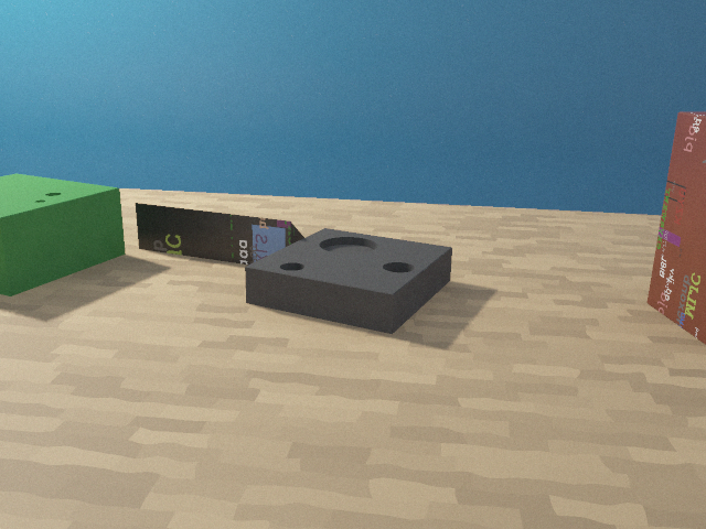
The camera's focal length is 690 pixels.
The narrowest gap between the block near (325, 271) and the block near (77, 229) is 12 centimetres.
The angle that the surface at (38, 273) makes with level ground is 90°.
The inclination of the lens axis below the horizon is 18°.
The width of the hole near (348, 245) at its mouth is 4 centimetres.
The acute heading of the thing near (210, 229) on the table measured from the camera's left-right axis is 21°.
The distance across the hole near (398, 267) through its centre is 2 centimetres.
